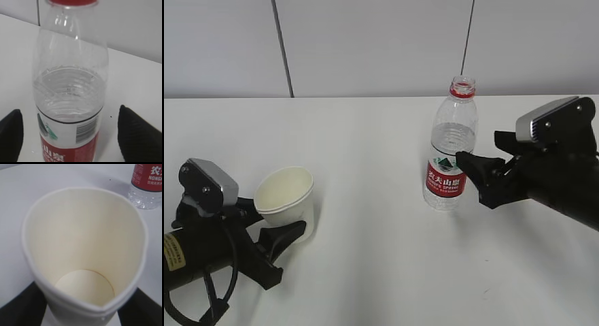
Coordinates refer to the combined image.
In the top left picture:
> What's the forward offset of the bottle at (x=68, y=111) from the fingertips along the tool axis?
0.5 inches more.
